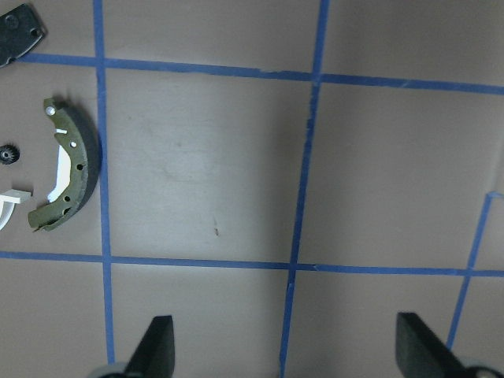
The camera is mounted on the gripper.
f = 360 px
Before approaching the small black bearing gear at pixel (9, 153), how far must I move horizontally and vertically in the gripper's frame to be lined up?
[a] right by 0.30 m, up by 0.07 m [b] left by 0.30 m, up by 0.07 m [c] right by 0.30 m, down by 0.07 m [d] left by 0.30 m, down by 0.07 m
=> [b] left by 0.30 m, up by 0.07 m
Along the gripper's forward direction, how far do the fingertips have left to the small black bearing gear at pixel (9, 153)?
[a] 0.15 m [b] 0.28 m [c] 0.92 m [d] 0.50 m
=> [b] 0.28 m
